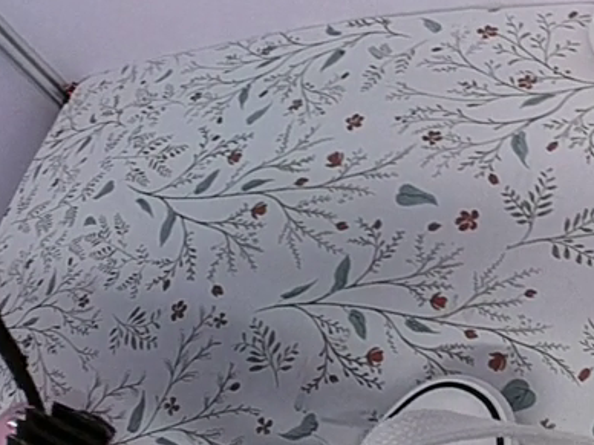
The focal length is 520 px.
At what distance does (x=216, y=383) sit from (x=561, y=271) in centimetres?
24.7

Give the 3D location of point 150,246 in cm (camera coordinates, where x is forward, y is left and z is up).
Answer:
(46.9, 13.5, -2.2)

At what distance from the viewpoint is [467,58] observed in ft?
1.36

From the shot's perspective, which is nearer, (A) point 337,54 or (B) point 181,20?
(A) point 337,54

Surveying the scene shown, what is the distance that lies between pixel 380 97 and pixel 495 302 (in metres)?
0.21

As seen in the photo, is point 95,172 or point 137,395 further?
point 95,172

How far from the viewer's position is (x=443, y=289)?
321 millimetres

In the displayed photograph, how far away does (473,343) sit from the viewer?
294 millimetres

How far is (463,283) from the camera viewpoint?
31.7 centimetres

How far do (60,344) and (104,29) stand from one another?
0.41 meters

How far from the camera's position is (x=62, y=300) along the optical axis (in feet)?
1.63

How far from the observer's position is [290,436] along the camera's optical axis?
0.32m

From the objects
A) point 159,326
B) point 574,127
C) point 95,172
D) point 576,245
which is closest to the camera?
point 576,245

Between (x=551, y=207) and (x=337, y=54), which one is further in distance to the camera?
(x=337, y=54)

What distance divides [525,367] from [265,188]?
25.5cm

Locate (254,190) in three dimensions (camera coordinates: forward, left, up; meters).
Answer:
(0.443, 0.036, 0.027)

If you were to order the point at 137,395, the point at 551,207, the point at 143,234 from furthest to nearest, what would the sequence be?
the point at 143,234
the point at 137,395
the point at 551,207

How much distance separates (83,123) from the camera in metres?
0.67

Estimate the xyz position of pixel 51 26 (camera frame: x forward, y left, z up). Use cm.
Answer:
(65.9, 35.6, 27.7)

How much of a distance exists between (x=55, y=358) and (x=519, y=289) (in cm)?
41.3

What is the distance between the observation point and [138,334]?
1.385 ft

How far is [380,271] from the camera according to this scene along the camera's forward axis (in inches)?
13.74

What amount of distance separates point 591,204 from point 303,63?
0.31m
